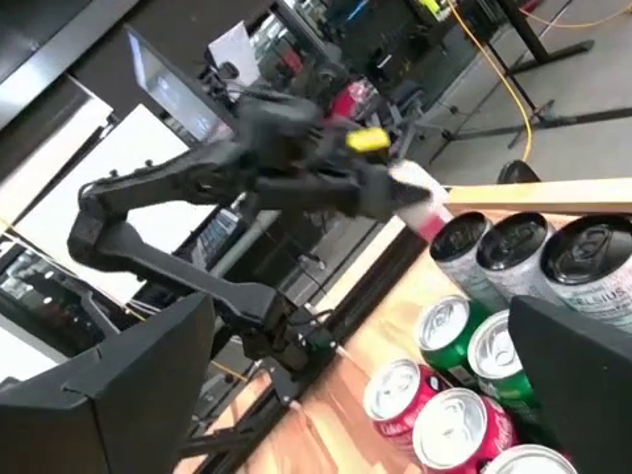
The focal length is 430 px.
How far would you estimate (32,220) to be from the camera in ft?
9.922

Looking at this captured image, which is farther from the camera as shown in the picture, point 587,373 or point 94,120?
point 94,120

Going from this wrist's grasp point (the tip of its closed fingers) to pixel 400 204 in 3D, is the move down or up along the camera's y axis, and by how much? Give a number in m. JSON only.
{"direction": "up", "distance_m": 0.054}

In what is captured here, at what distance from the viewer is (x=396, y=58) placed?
7.398 feet

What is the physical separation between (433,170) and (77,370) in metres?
3.205

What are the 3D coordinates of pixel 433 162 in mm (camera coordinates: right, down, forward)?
(895, -564, 3194)

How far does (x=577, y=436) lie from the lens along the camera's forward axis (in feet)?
0.265

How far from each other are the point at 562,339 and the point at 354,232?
327.3cm

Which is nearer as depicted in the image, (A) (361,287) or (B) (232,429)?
(B) (232,429)

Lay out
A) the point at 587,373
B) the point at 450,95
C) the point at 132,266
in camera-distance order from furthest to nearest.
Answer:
the point at 450,95
the point at 132,266
the point at 587,373

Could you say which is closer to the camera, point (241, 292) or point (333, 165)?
point (333, 165)

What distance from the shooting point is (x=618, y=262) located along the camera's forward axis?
21.6cm

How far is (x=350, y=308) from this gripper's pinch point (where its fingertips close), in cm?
62.2

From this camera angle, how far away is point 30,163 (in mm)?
3003

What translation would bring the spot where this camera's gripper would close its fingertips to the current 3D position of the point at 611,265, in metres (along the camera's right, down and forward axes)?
(0.142, -0.003, 0.110)

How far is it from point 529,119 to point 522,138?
122mm

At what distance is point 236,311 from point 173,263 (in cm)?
11.4

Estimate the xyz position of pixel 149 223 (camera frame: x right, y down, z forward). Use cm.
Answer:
(-110.7, -9.2, 287.3)

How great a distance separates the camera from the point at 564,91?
2.506m

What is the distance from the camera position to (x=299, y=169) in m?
0.465

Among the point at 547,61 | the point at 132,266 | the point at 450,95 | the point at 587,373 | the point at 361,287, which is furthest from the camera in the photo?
the point at 450,95

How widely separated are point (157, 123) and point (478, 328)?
3251 millimetres

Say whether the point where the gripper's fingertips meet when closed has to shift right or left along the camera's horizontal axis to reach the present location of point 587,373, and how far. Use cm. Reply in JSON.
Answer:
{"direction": "right", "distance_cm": 3.6}

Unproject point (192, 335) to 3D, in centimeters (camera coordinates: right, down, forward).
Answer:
(-2.6, 2.1, 9.2)

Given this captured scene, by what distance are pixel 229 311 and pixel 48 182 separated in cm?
304.5

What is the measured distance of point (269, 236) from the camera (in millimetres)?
1058

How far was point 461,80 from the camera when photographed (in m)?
3.961
